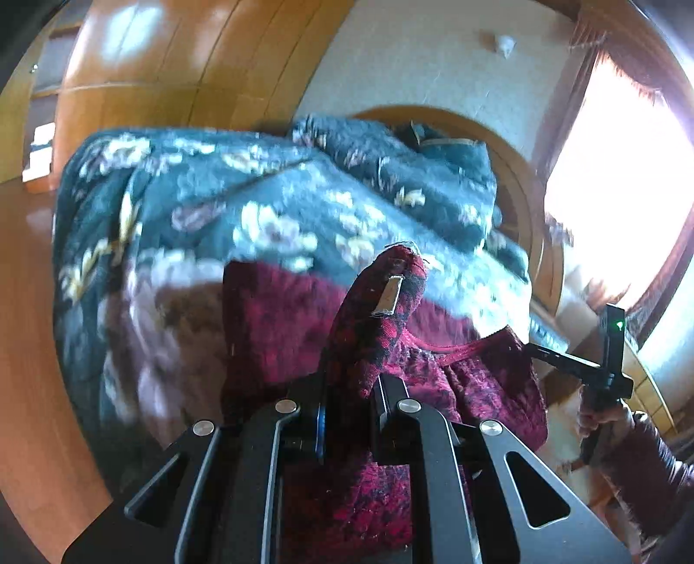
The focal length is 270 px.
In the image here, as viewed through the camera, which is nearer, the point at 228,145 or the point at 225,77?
the point at 228,145

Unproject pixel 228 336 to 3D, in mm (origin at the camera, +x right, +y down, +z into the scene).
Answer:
(-112, 45, 232)

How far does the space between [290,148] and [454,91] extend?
128.8cm

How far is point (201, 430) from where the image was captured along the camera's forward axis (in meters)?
0.062

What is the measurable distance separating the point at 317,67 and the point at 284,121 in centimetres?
64.4

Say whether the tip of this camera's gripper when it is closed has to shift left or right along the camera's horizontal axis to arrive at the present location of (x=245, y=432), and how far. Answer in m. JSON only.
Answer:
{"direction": "left", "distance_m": 0.028}

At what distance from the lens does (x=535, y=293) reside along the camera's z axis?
56.78 inches

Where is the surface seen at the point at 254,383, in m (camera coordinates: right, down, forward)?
(-0.075, 0.077, 0.199)

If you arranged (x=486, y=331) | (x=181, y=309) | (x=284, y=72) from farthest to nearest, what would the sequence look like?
(x=284, y=72) → (x=486, y=331) → (x=181, y=309)

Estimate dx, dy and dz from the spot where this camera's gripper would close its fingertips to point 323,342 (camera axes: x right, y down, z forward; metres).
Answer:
(-0.023, 0.018, 0.131)

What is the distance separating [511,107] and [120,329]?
2047 millimetres

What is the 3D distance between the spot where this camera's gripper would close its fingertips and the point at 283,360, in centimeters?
11.4

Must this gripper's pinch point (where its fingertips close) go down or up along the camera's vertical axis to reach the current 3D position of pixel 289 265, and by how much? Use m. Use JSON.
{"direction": "up", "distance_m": 0.074}

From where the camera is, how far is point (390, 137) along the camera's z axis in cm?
145.6

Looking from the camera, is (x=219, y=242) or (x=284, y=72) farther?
(x=284, y=72)

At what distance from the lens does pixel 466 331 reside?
400 mm

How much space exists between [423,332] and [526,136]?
1698mm

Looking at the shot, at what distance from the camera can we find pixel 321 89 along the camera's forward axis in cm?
191.7

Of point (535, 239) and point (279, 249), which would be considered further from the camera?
point (535, 239)

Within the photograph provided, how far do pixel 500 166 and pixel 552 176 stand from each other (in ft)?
1.165

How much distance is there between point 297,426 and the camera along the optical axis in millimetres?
70

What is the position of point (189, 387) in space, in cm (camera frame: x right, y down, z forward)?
(-14.6, 9.1, 20.5)

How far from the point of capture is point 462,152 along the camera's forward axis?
1221mm

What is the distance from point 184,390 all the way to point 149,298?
12.4cm

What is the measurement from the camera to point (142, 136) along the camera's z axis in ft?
1.769

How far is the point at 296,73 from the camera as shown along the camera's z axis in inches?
69.64

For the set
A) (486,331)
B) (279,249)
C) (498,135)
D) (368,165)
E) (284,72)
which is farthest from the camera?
(284,72)
